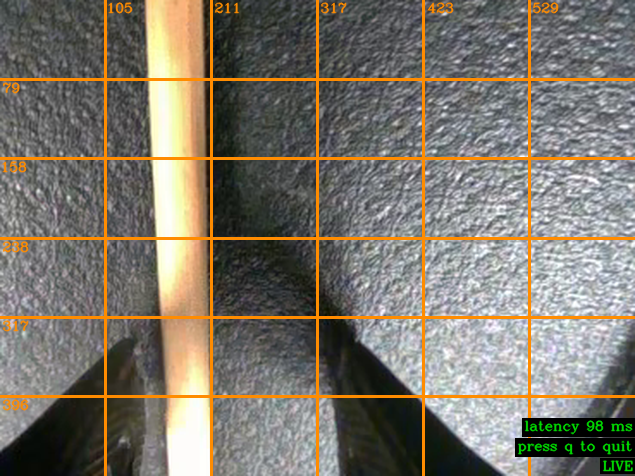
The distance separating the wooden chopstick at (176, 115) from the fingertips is 45 mm.
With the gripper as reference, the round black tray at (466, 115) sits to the right.
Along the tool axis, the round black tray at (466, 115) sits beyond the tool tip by 8 mm.
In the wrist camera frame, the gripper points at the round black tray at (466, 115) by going up.
